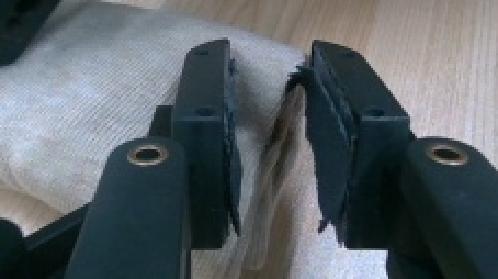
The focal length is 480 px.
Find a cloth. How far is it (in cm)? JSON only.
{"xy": [25, 121], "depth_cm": 8.9}
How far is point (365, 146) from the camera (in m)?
0.072
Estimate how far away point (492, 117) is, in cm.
13.6
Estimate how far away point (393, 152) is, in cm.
7.3
